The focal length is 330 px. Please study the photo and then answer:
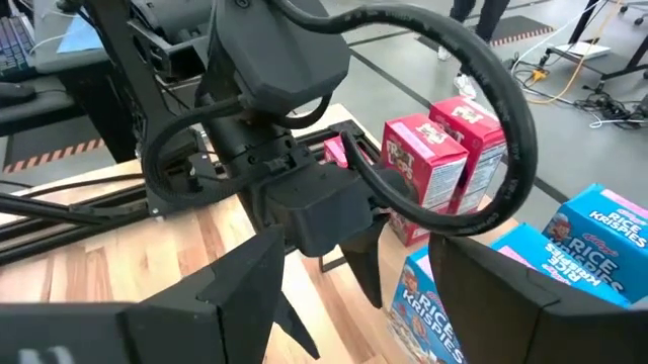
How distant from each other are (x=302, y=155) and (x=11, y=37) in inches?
43.71

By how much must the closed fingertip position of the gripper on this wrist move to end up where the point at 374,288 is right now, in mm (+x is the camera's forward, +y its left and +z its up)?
(164, -27, -68)

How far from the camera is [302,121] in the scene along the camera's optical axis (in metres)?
0.21

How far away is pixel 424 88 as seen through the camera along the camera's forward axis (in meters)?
2.65

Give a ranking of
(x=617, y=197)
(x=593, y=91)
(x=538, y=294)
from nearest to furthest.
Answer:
1. (x=538, y=294)
2. (x=617, y=197)
3. (x=593, y=91)

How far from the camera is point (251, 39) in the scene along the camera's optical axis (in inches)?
5.71

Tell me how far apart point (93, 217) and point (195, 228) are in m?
0.16

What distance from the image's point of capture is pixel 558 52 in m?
2.87

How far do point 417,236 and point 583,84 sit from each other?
3.13 meters

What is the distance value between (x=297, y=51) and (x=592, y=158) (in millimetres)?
2489

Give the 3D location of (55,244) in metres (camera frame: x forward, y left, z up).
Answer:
(0.537, 0.451, -0.098)

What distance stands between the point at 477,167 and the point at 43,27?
108.0 cm

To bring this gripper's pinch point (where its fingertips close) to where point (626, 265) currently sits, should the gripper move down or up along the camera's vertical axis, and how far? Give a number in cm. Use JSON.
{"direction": "down", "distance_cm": 3.8}

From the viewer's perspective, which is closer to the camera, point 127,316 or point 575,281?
point 127,316

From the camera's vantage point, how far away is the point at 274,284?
0.302 ft

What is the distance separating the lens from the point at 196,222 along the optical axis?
579mm

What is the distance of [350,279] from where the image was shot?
50.2cm

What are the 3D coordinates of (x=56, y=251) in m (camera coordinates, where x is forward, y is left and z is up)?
(0.537, 0.449, -0.110)

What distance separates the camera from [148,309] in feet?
0.13

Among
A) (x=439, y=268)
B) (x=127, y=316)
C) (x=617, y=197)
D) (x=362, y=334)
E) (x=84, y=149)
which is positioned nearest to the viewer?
(x=127, y=316)

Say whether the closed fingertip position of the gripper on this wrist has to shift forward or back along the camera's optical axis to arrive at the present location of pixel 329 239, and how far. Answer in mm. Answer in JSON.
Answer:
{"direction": "forward", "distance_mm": 72}

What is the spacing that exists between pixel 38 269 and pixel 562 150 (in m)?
2.51

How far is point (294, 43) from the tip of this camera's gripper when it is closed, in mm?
99

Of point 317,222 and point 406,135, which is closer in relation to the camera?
point 317,222

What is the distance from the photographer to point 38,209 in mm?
497

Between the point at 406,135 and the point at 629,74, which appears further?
the point at 629,74

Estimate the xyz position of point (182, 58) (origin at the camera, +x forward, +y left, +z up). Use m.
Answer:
(0.197, 0.087, 0.076)
